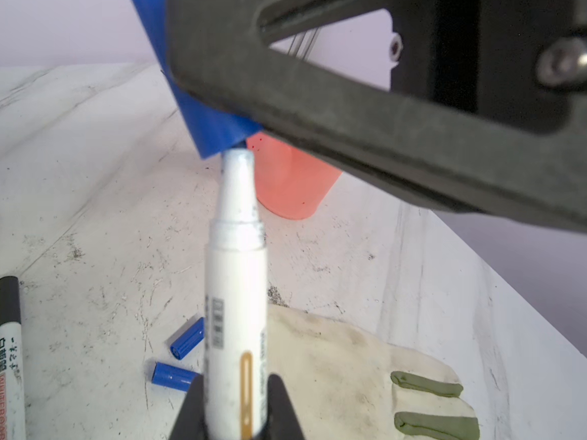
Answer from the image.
Of the two, the point at (454, 283) and the point at (353, 436), the one nearest the camera is the point at (353, 436).
The point at (51, 365) appears at a camera distance of 9 in.
The camera sees the point at (350, 375) at a depth of 12 in.
The picture puts the point at (520, 306) at a depth of 21 in.
From where the picture was taken, the point at (445, 10) is about 3 in away.
The estimated distance from the point at (350, 375) to the point at (445, 10) is 11 in.
